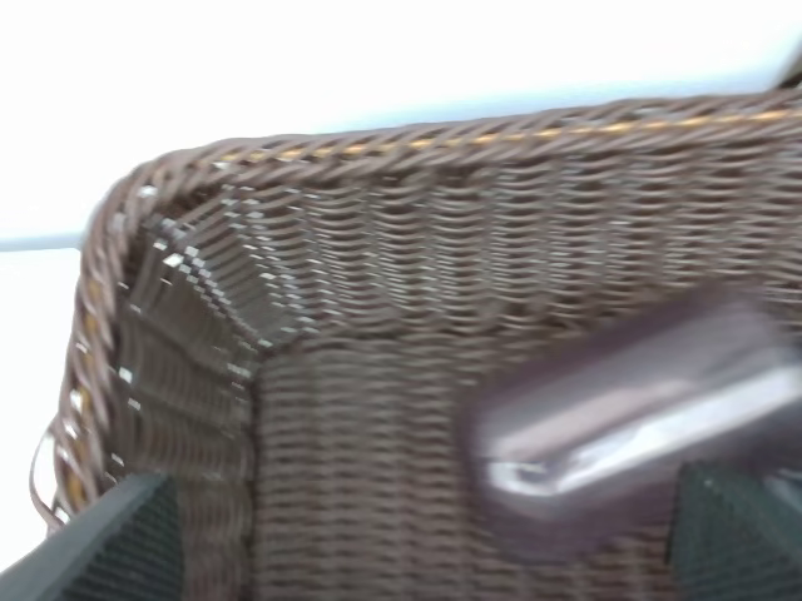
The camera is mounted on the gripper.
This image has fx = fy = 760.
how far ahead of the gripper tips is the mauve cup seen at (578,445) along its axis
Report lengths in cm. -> about 9.7 cm
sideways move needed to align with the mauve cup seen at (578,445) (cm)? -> right 5.0 cm
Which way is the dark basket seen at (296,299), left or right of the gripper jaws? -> left
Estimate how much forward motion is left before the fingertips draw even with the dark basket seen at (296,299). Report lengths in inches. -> about 6.9 in
